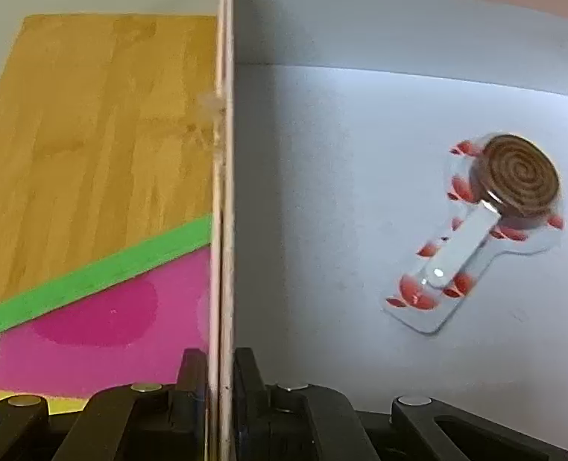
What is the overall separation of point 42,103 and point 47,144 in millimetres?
21

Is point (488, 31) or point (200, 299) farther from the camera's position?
point (488, 31)

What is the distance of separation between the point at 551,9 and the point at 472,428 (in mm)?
204

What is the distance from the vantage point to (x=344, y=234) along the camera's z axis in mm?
196

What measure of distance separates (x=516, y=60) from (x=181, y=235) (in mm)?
174

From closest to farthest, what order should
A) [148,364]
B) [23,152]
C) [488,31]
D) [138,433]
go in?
[138,433], [148,364], [23,152], [488,31]

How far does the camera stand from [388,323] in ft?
0.596

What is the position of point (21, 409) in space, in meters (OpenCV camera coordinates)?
(-0.043, 0.030, 0.082)

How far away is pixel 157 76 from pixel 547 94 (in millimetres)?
183

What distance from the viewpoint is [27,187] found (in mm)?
175

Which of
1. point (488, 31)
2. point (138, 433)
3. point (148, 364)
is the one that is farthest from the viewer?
point (488, 31)

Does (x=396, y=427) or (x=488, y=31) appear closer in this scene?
(x=396, y=427)

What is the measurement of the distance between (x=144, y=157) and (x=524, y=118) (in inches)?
6.61

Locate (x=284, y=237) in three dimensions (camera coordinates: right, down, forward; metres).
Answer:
(0.000, 0.003, 0.192)

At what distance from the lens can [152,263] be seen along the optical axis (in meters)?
0.162

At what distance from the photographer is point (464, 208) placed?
0.205 metres

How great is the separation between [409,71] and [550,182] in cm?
7.9

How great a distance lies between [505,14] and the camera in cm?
21.8

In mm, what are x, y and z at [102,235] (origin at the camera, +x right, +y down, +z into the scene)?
(-57, 2, 169)

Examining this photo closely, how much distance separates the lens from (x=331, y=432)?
82 millimetres

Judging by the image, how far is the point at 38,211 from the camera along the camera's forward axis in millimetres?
171

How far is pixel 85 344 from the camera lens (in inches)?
5.71

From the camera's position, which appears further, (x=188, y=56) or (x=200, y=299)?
(x=188, y=56)
